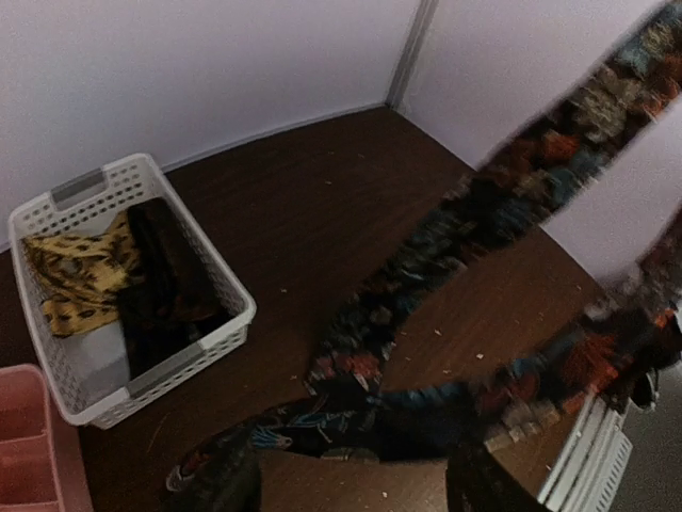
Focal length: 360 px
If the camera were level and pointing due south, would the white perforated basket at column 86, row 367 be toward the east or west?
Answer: east
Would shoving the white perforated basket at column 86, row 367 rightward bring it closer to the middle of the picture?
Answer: yes
